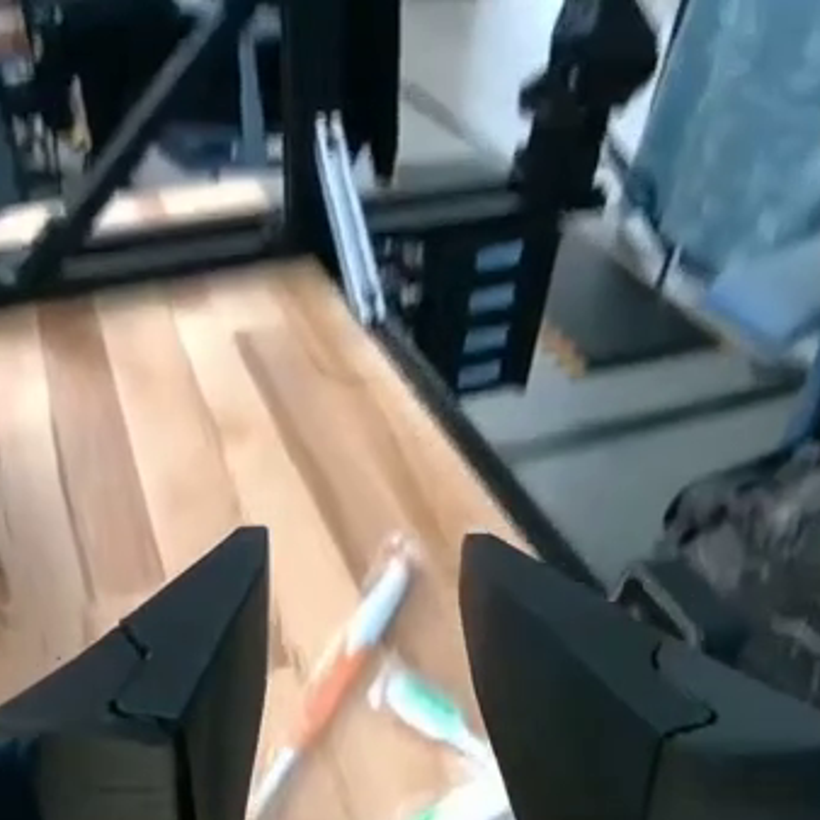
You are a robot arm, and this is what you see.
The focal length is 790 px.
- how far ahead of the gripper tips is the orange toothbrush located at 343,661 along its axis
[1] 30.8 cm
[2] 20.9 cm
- [2] 20.9 cm
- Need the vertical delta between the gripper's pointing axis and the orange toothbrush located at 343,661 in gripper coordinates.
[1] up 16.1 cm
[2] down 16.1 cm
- [2] down 16.1 cm
